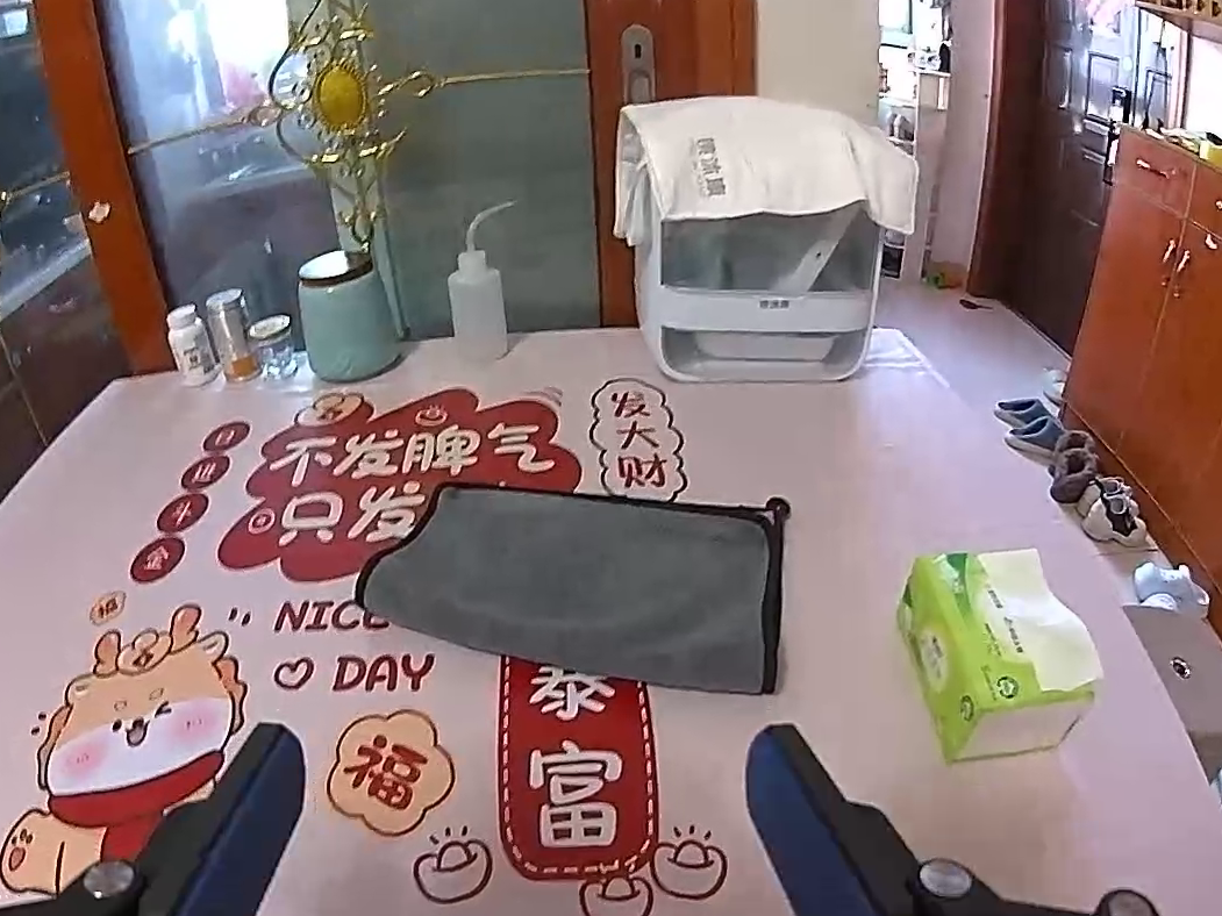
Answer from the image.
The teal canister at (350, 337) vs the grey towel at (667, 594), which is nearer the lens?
The grey towel
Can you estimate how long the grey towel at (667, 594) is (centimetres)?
29.8 cm
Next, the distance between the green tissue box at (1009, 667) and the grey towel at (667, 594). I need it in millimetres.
246 mm
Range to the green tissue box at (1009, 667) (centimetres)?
35.0 cm
